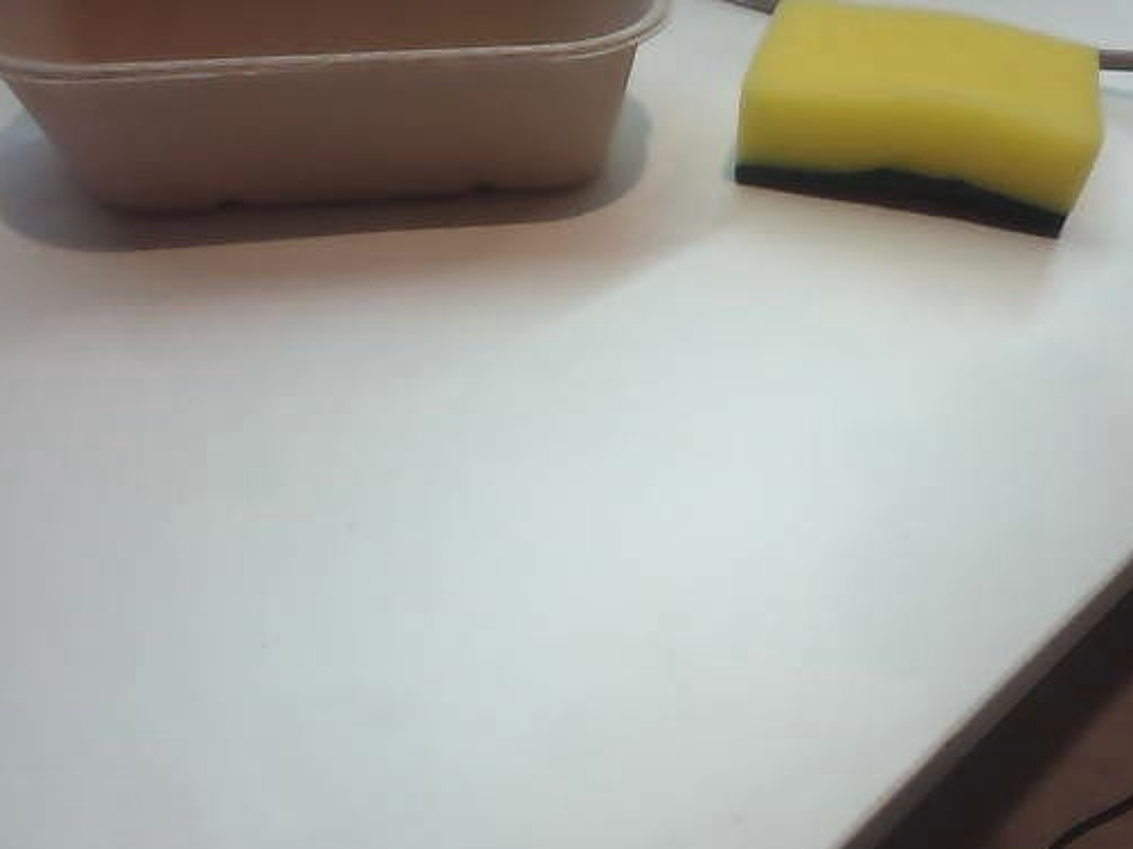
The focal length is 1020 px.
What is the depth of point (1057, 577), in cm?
21.9
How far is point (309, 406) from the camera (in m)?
0.241
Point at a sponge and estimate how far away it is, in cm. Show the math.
Location: (908, 106)
Edge pixels: (747, 80), (1099, 141)
Span in the image = sqrt((1099 - 747)**2 + (141 - 80)**2) = 357 px
Real span ~ 10.2 cm
Depth = focal length * real span / span in the image = 1020 * 10.2 / 357 = 29.1 cm
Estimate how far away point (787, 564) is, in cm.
21.8
